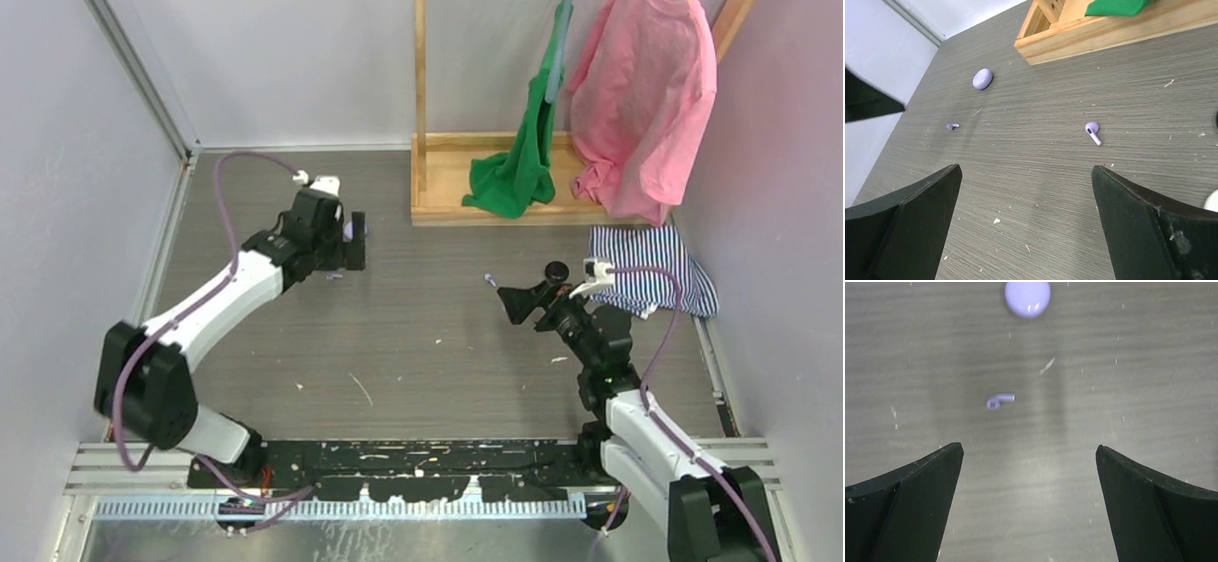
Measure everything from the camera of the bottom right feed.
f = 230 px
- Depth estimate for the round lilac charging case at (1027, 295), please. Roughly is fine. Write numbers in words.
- twenty-four centimetres
